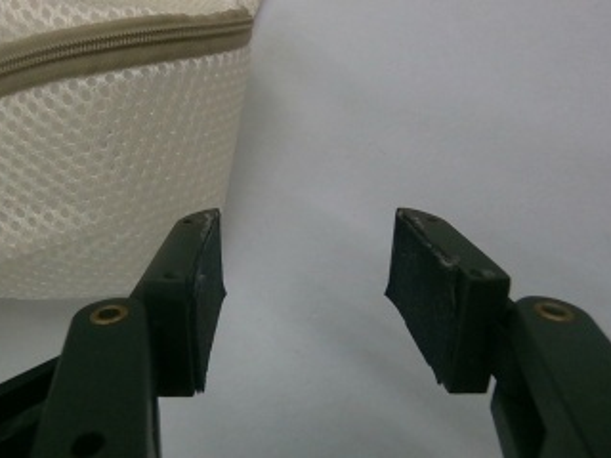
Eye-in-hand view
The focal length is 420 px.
Along the camera's viewing axis, the surface at (157,113) is 13.2 centimeters out.
Seen from the camera, the surface at (583,124) lies at a depth of 17.9 centimeters.
Looking through the camera, the surface at (279,325) is about 15.9 centimeters away.
